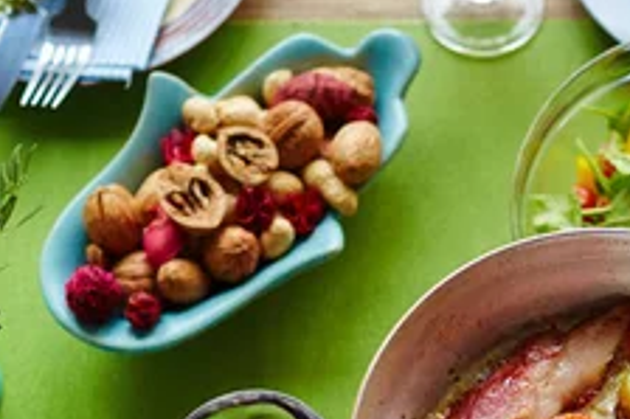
Range to the blue ceramic bowl at (147, 158) (cm)? Answer: Roughly 115.2 centimetres
How far from the camera would you say the frying pan at (572, 296) is (cm)? Answer: Roughly 103.8 centimetres
Between the frying pan at (572, 296) and the blue ceramic bowl at (147, 158), what's the distance (cm)? Answer: Roughly 28.2 centimetres
Not the pixel distance, the real one: how far is the spot at pixel (116, 327) from the spot at pixel (91, 136) (cm)? Answer: Roughly 14.6 centimetres
Looking at this photo, what's the depth of the spot at pixel (91, 136) (cm)? Answer: Roughly 120.3 centimetres
